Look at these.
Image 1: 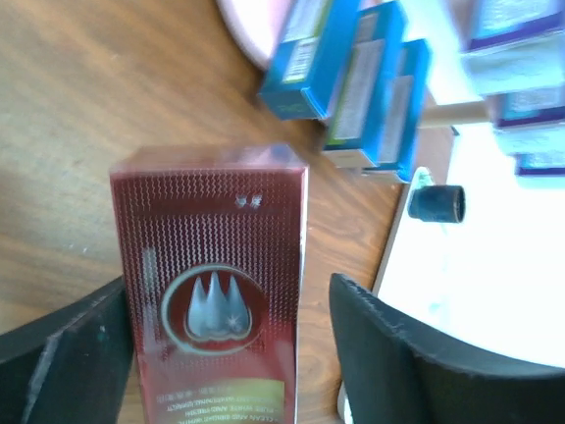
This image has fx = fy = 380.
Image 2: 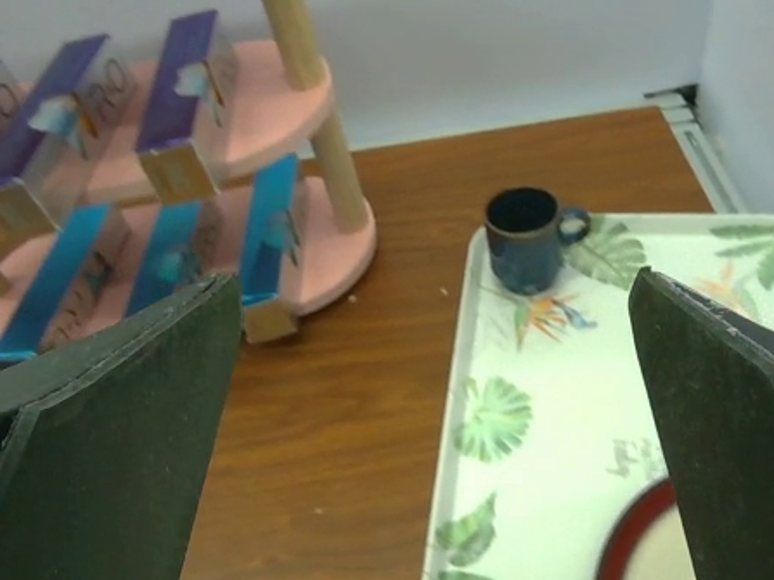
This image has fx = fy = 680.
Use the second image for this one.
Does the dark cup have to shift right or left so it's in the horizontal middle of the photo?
left
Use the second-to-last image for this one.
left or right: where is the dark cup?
right
